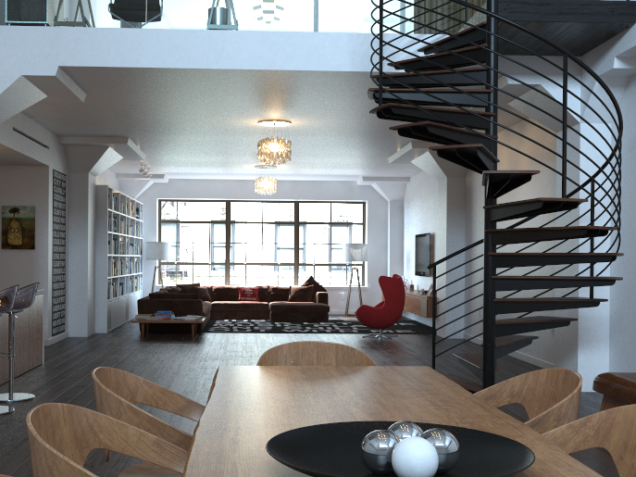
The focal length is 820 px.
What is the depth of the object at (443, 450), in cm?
183.2
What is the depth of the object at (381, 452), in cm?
183.7
